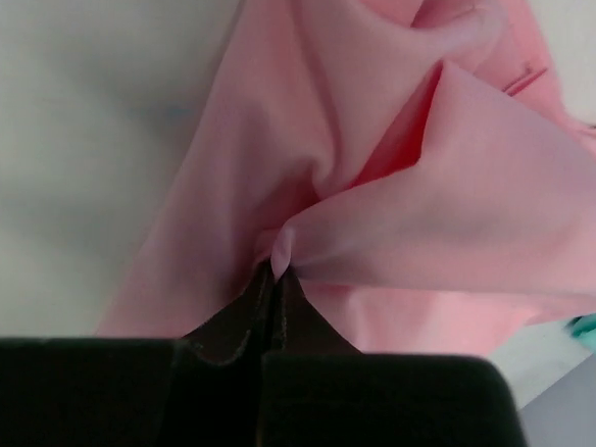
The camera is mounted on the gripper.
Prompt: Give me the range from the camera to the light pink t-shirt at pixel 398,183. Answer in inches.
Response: 5.3 inches

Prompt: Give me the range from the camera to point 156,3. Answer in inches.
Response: 3.4 inches

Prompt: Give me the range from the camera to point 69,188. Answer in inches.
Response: 4.1 inches

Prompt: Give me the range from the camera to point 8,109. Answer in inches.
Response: 3.5 inches

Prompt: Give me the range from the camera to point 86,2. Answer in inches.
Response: 3.2 inches

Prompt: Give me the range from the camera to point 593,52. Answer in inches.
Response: 6.3 inches

